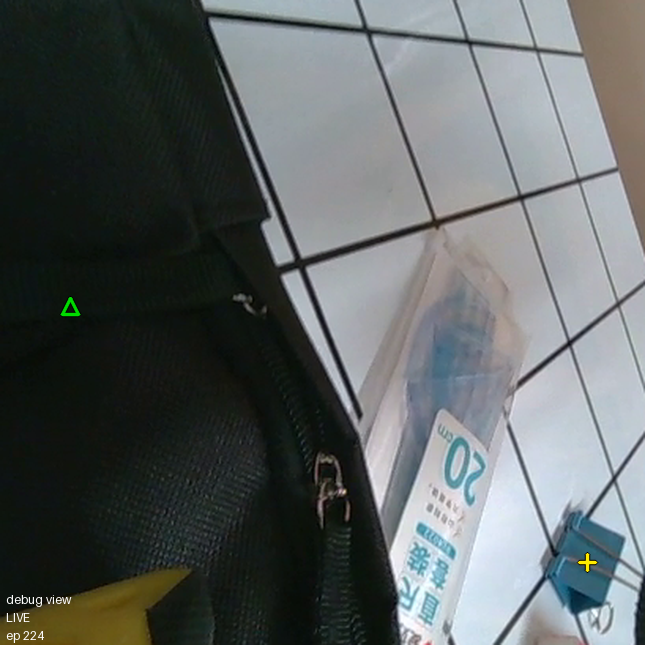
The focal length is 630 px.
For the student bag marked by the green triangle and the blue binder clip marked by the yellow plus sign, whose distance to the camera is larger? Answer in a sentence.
My answer is the blue binder clip.
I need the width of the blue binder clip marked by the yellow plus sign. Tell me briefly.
Roughly 4cm.
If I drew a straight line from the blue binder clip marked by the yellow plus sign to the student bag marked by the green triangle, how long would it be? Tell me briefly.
Estimated: 30cm.
